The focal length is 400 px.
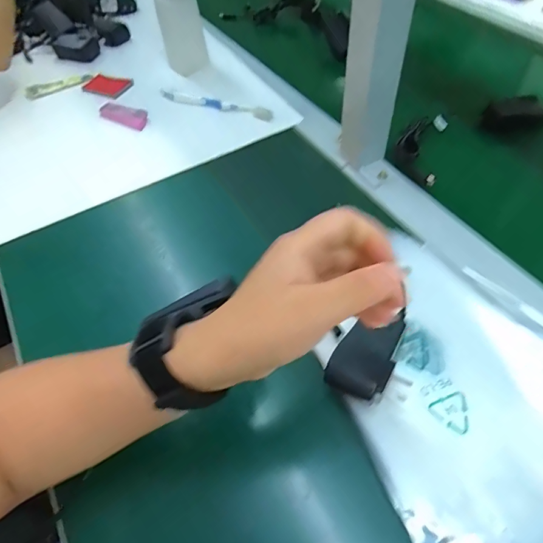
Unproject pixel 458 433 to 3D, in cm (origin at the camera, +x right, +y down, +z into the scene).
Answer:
(13.9, 12.0, 29.8)

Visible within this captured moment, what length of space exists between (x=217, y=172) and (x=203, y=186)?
27 mm

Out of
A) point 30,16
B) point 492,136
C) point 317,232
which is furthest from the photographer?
point 30,16

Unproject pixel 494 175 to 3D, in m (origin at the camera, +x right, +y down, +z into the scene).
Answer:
(0.416, -0.179, 0.754)

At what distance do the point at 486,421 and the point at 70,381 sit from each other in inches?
11.58

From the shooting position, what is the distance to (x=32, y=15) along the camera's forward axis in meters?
0.736

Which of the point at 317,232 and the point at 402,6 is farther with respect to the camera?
the point at 402,6

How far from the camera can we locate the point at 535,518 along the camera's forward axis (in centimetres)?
27.1

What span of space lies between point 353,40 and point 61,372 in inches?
15.17

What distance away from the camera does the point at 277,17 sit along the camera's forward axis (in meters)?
0.775

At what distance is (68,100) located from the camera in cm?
64.9

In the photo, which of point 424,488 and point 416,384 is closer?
point 424,488

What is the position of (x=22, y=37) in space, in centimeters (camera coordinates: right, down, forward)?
(-45.6, -42.9, 73.9)

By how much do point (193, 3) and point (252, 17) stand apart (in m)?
0.231

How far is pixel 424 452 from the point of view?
0.962ft

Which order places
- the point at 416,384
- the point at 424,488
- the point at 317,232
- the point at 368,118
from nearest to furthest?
the point at 317,232 → the point at 424,488 → the point at 416,384 → the point at 368,118

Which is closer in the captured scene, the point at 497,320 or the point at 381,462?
the point at 381,462

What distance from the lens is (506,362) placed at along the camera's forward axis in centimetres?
32.6

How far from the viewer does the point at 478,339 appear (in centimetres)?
34.0

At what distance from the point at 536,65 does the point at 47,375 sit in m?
0.929

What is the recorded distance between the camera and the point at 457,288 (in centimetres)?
37.5

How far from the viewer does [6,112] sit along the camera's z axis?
0.616 m

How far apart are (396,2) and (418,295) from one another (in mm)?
263
